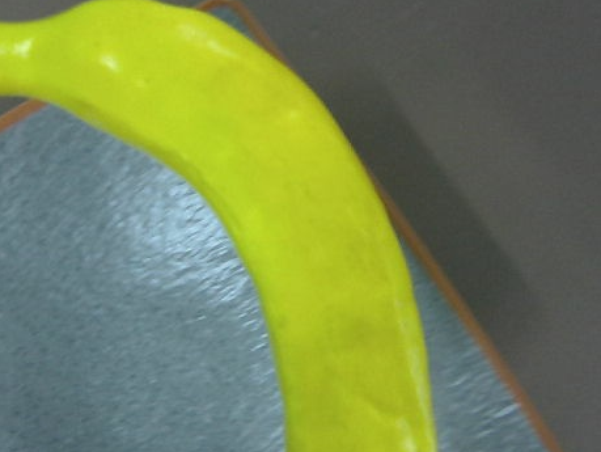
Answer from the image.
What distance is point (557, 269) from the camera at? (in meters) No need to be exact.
~0.28 m

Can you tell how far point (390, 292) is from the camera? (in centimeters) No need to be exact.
~14 cm

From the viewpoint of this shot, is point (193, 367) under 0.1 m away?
nope

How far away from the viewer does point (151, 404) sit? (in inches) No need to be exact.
~9 in

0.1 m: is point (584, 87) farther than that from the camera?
yep

